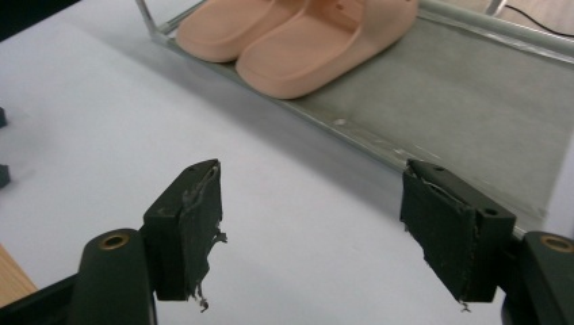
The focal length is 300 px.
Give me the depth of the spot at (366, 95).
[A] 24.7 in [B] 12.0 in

[B]

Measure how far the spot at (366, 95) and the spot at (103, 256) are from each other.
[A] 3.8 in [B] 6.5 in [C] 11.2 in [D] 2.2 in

[C]

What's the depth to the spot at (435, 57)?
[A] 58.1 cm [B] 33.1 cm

[B]

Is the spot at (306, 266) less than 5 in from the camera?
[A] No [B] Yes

[A]

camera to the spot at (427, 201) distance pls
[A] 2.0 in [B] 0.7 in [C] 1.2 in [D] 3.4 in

[D]

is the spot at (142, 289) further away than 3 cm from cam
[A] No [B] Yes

[B]

